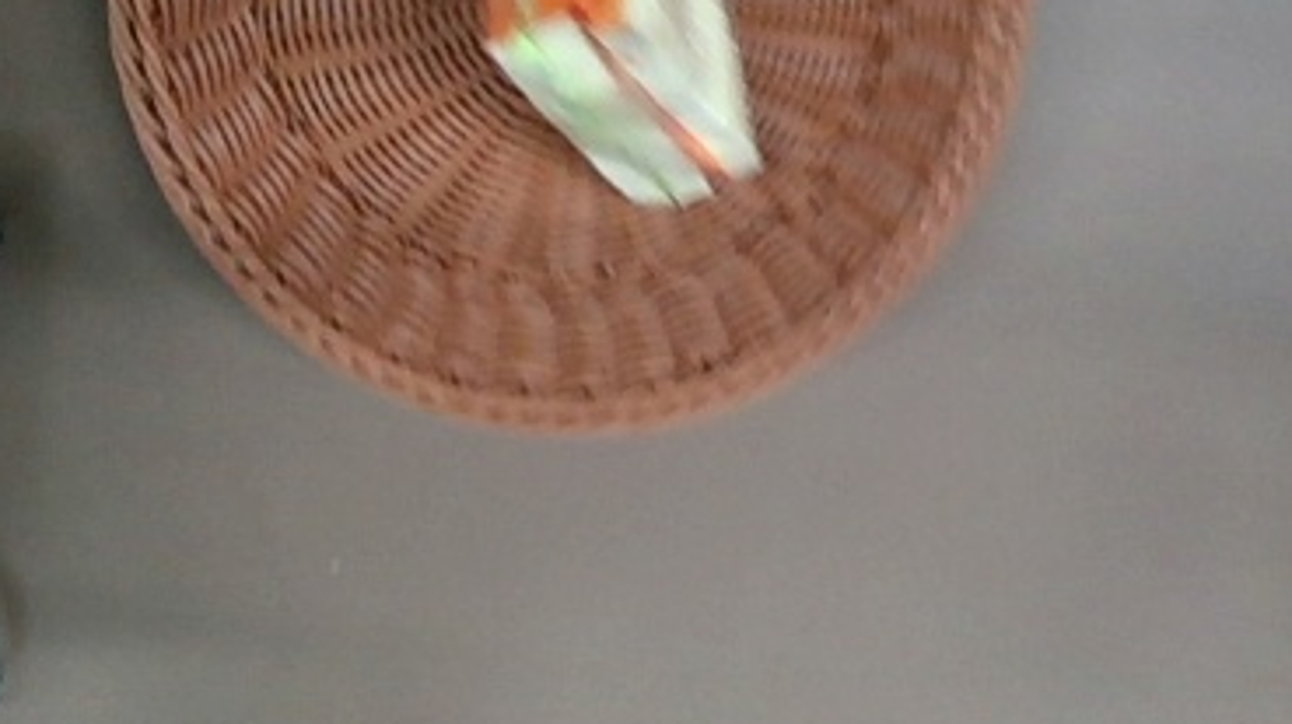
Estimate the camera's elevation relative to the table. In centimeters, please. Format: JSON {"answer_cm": 48.6}
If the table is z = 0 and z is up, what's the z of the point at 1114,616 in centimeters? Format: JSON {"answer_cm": 0.0}
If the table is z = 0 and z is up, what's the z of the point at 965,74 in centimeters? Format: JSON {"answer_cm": 4.7}
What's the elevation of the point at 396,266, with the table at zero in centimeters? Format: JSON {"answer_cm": 2.0}
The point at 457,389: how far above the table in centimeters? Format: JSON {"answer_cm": 4.7}
